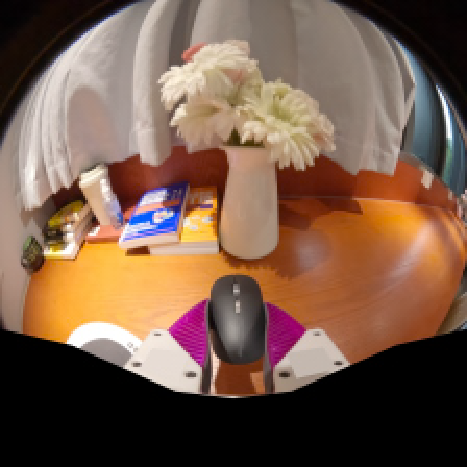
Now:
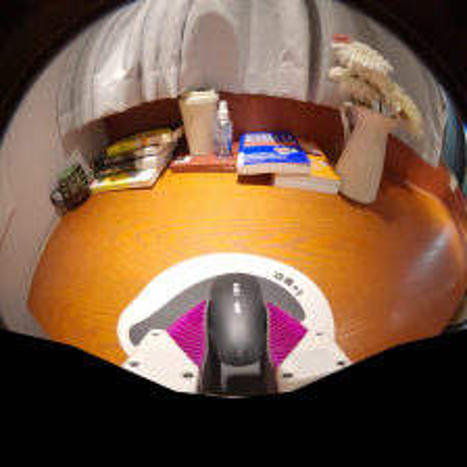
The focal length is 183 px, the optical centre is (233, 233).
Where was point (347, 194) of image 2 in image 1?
[230, 252]
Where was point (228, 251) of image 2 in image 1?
[105, 321]
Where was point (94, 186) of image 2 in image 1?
[45, 253]
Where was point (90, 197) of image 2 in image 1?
[44, 262]
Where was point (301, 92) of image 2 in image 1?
[152, 156]
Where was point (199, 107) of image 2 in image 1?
[89, 188]
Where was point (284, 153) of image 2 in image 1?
[159, 220]
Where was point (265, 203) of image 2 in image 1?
[139, 276]
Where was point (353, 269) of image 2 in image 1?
hidden
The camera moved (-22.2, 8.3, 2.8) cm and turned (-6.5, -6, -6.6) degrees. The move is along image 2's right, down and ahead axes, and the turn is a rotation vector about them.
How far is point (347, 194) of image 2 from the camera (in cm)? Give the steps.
Match in image 1: (230, 252)
Lens distortion: too large to triangulate
Depth by eye ≈ 34.2 cm
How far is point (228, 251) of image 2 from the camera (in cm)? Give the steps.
Match in image 1: (105, 321)
Lens distortion: too large to triangulate
Depth by eye ≈ 25.7 cm
